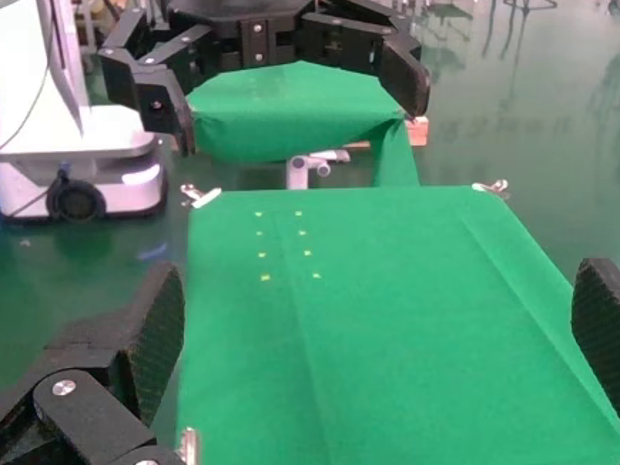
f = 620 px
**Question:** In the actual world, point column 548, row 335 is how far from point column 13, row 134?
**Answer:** 177.4 cm

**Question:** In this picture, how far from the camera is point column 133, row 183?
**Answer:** 212.7 cm

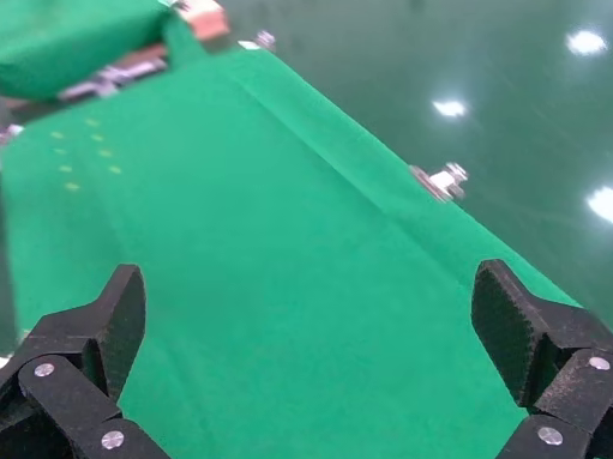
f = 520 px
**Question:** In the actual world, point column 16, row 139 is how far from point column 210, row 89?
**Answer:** 38.8 cm

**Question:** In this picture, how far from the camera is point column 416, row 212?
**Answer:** 67.0 cm

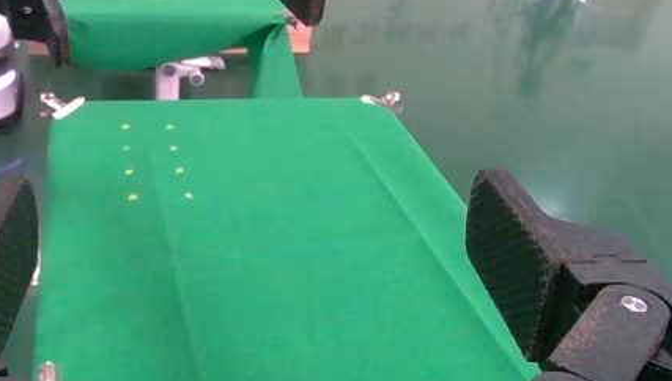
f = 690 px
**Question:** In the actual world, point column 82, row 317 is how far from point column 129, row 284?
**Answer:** 7.0 cm

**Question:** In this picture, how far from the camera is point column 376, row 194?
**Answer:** 96.5 cm

